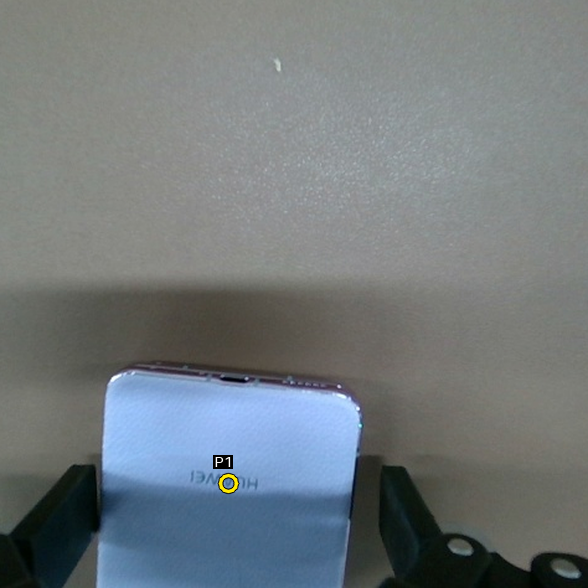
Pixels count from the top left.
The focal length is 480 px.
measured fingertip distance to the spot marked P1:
28 millimeters
